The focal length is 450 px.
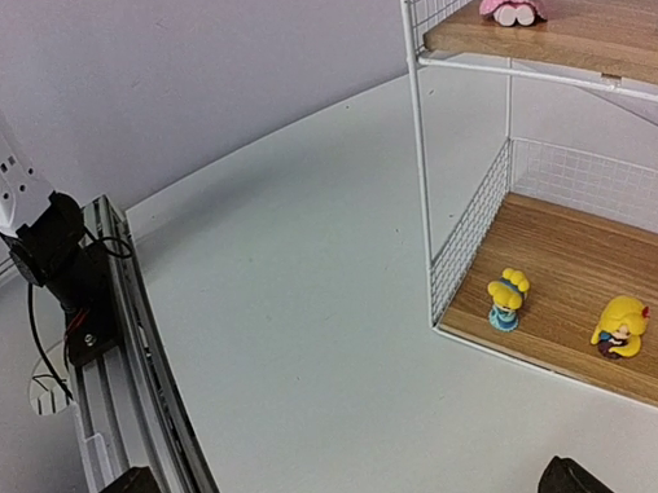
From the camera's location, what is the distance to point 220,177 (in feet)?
2.067

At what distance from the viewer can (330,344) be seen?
0.387 meters

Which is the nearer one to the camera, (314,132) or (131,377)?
(131,377)

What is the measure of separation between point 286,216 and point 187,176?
22.3cm

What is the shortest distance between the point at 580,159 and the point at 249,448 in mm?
491

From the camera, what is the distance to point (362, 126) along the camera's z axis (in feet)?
2.114

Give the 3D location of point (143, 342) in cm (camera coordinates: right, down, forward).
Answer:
(-19.6, 9.8, 43.4)

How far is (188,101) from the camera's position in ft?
2.009

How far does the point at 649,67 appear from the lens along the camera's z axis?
0.491 ft

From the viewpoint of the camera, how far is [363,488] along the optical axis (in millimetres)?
290

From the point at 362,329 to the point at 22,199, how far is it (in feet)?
1.130

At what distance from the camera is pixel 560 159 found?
19.45 inches

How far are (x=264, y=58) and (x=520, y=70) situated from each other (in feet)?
1.728

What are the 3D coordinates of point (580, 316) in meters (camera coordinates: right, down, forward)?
(0.212, 0.057, 0.331)

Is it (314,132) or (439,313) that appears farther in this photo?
(314,132)

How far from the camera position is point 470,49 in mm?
201

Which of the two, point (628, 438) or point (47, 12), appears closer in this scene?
point (628, 438)

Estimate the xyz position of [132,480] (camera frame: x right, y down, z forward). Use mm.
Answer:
(-44, 51, 83)

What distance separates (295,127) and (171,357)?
41.4 cm

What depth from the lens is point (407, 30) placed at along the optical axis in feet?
0.653

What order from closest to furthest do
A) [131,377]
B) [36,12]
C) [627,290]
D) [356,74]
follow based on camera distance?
[627,290], [131,377], [36,12], [356,74]

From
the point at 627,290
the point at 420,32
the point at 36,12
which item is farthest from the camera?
the point at 36,12

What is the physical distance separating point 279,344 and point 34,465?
289mm
